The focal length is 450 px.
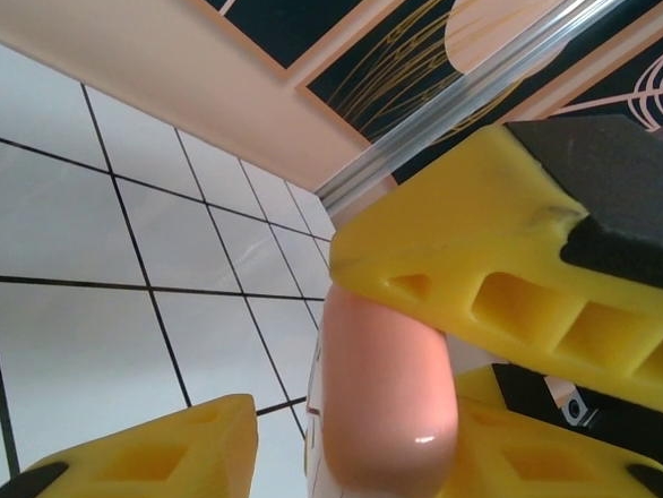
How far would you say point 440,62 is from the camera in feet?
2.045

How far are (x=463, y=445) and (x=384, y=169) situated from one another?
0.694 metres

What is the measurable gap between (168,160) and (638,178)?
1.339 ft

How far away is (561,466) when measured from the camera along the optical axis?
0.212ft

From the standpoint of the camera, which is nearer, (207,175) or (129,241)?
(129,241)

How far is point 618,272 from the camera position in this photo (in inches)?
2.13

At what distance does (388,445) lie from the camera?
61 mm

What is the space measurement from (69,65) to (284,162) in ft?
1.041

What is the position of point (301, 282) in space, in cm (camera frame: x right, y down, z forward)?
(-3.3, 3.7, 49.7)

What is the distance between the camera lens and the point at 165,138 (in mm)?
436

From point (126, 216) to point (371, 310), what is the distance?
0.301 meters

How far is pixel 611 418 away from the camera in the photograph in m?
0.121

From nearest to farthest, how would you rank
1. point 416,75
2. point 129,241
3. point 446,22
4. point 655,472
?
point 655,472
point 129,241
point 446,22
point 416,75

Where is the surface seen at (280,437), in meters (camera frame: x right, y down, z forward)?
(-0.037, 0.137, 0.324)

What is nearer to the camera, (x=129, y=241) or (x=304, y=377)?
(x=129, y=241)

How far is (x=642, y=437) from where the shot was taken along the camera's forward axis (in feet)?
0.354

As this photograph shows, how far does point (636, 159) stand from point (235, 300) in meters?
0.339

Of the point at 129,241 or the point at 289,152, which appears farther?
the point at 289,152

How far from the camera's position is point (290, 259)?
1.657 feet

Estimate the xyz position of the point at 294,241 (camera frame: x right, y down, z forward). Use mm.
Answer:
(-44, -9, 543)

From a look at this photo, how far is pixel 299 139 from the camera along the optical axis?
0.631 meters

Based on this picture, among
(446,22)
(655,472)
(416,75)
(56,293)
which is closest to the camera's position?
(655,472)

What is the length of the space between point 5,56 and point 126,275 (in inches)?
7.20
